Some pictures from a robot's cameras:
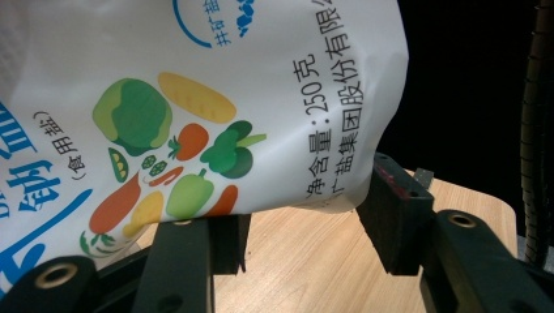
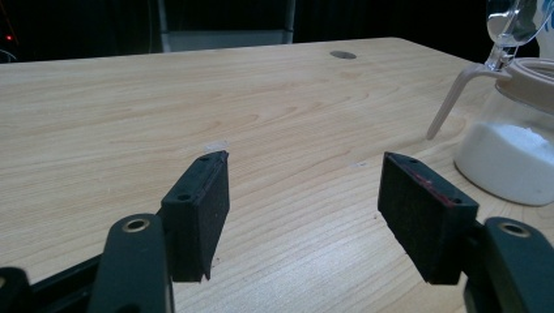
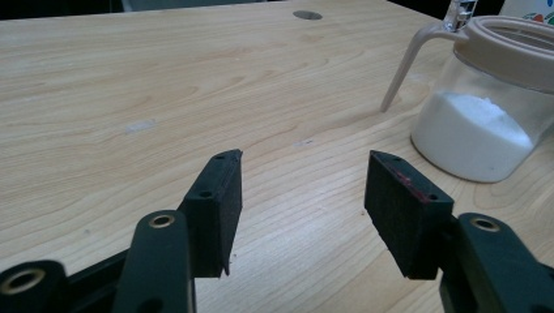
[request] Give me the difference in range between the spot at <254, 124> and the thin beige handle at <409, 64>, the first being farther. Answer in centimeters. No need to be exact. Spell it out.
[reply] Three centimetres.
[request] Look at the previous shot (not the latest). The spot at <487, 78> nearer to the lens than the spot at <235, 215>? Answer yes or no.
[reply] No.
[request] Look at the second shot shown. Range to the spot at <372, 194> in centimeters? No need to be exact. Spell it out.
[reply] Twenty-two centimetres.
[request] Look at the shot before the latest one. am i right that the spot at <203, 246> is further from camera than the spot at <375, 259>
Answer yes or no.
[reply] No.
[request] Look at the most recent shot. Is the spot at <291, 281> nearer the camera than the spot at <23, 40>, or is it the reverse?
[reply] The spot at <291, 281>.
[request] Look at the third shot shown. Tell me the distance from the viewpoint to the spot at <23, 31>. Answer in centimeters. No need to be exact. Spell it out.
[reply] Thirty-two centimetres.
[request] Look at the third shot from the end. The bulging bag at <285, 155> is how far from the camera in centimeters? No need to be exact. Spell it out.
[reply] Seven centimetres.
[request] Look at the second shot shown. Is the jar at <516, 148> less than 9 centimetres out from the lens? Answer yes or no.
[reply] No.
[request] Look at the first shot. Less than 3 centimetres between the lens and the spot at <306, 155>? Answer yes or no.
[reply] No.
